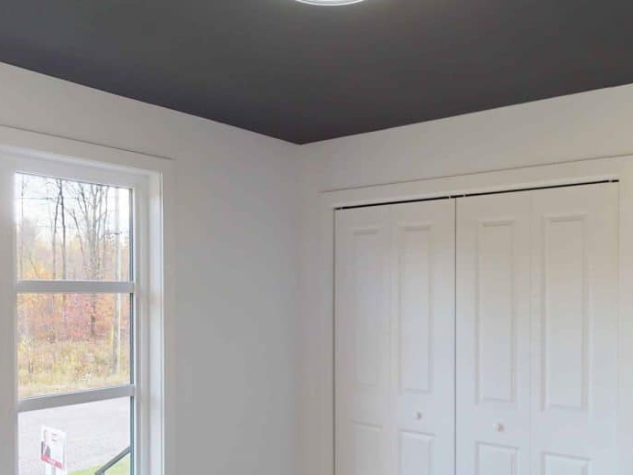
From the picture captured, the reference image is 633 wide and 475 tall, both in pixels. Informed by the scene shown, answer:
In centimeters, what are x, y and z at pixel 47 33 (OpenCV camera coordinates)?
(-93, -70, 234)

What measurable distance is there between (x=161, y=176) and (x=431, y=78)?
1.37 meters

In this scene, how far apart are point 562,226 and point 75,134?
2.24 meters

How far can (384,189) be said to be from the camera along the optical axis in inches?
142

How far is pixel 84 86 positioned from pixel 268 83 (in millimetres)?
817

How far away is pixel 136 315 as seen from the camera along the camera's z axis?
3152 mm

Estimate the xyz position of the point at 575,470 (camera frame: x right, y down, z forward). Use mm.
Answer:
(1204, 1084, 2814)

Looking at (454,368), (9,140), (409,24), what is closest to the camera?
(409,24)

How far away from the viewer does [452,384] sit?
3.27m

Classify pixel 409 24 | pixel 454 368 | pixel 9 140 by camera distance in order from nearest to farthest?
pixel 409 24
pixel 9 140
pixel 454 368

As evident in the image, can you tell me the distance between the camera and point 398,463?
345 cm

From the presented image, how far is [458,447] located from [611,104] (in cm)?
181

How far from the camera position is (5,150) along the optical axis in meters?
2.70

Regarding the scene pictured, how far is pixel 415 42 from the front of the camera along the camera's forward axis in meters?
2.34

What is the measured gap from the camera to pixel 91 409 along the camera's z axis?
2.95m

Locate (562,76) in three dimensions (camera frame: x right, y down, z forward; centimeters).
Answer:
(103, -67, 269)

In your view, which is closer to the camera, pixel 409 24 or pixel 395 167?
pixel 409 24

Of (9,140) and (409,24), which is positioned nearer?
(409,24)

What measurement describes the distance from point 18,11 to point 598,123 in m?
2.33

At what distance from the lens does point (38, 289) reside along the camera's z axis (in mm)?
2781

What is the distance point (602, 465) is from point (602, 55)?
175 cm

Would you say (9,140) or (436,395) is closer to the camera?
(9,140)

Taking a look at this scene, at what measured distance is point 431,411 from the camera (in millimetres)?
3343
